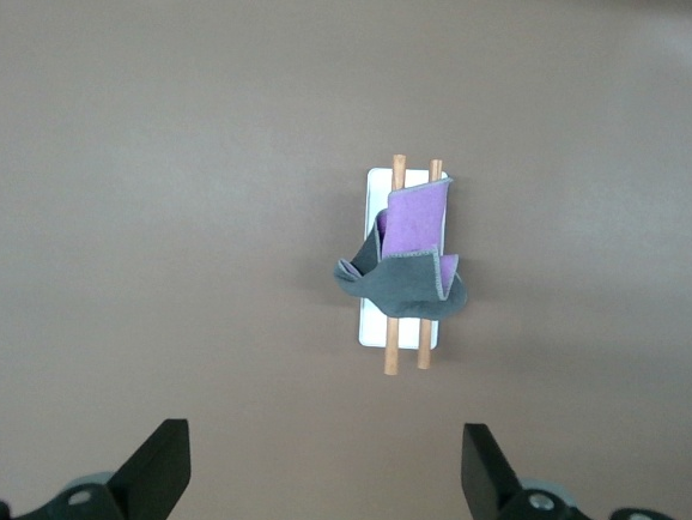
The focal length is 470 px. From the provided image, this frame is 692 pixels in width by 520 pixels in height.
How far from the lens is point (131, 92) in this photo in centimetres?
64.6

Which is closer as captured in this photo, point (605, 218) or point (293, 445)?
point (605, 218)

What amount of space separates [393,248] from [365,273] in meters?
0.042

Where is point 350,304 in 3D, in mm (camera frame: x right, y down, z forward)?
(6, 62, 641)

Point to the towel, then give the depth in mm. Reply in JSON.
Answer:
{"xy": [408, 268], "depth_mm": 488}

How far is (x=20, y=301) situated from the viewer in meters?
0.673

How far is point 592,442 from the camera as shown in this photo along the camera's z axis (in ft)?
2.059

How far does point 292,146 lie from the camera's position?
0.635m

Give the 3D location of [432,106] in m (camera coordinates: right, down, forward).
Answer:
(0.116, -0.204, 0.619)

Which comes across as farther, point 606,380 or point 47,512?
point 606,380

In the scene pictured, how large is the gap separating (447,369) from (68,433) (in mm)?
559

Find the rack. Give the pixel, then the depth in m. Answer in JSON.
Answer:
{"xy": [376, 328], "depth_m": 0.632}

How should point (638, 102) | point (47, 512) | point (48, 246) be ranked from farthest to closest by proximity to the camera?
point (48, 246) > point (638, 102) > point (47, 512)

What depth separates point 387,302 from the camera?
501mm

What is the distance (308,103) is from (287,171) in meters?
0.095

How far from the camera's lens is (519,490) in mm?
111

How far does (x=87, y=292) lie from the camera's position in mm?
666

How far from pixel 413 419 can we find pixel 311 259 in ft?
0.874

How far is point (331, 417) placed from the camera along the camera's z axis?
65.2cm
